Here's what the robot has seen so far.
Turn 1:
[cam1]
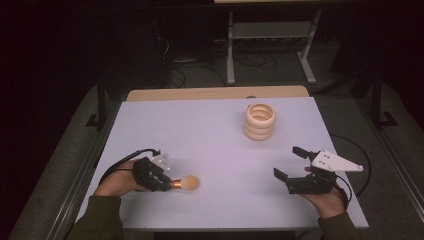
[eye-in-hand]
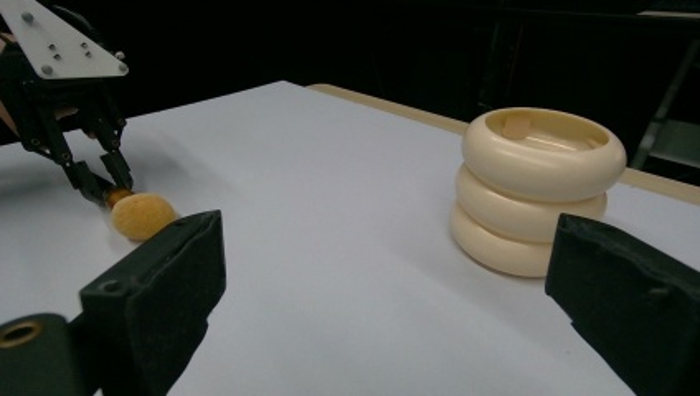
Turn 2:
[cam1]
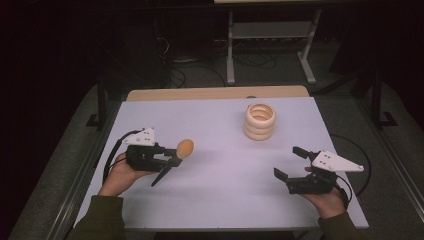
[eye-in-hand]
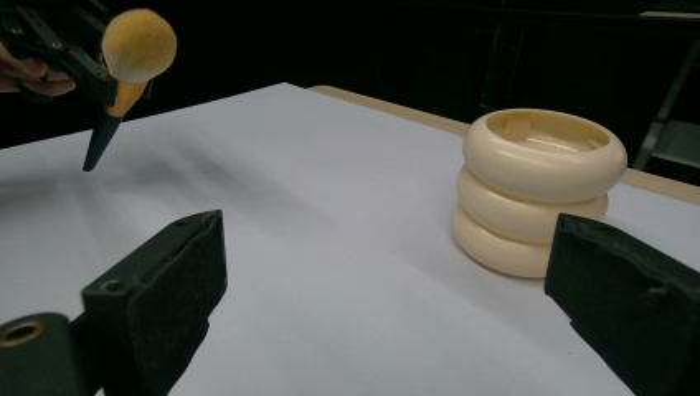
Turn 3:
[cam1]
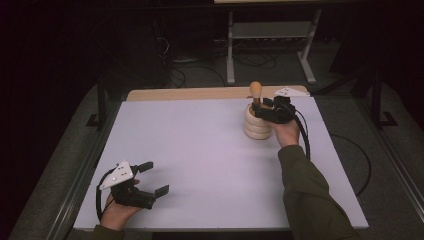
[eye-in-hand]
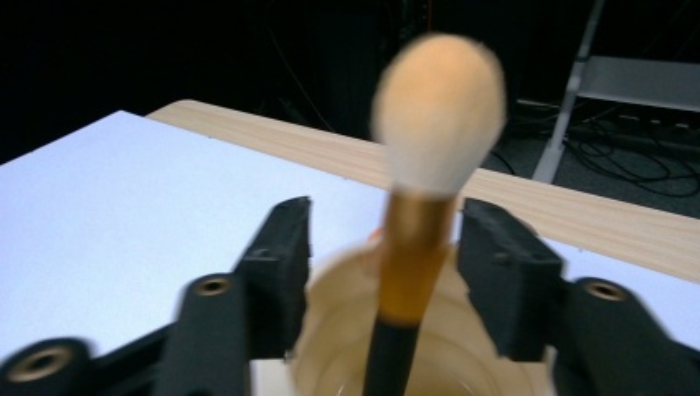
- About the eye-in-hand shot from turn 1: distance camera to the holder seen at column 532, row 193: 8.6 in
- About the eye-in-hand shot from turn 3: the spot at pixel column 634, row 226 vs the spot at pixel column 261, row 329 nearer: the spot at pixel column 261, row 329
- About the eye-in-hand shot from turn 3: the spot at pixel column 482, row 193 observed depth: 13.0 in
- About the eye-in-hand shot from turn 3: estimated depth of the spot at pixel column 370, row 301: 6.5 in
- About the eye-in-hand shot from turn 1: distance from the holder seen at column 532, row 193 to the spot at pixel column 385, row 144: 10.1 in
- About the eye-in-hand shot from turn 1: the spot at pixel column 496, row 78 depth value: 66.9 in
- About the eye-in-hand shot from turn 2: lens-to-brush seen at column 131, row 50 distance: 9.4 in
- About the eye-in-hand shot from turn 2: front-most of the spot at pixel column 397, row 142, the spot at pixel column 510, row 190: the spot at pixel column 510, row 190
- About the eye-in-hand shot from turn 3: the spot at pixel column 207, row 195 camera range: 13.5 in
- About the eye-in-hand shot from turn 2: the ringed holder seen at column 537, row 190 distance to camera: 8.6 in
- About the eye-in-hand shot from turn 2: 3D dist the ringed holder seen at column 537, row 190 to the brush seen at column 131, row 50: 10.9 in
